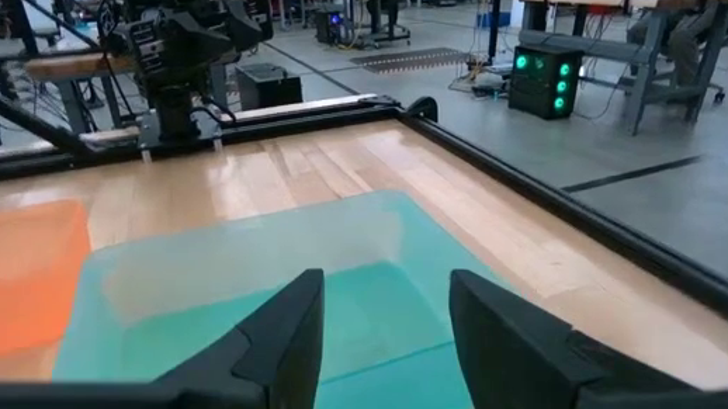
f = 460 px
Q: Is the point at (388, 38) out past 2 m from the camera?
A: Yes.
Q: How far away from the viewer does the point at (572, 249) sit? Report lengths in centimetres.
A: 43.4 cm.
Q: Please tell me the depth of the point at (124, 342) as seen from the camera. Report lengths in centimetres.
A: 33.1 cm.
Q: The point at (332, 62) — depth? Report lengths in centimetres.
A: 439.2 cm.
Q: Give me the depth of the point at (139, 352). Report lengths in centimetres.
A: 32.1 cm.
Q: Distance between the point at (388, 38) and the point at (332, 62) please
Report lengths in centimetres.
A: 88.3 cm.
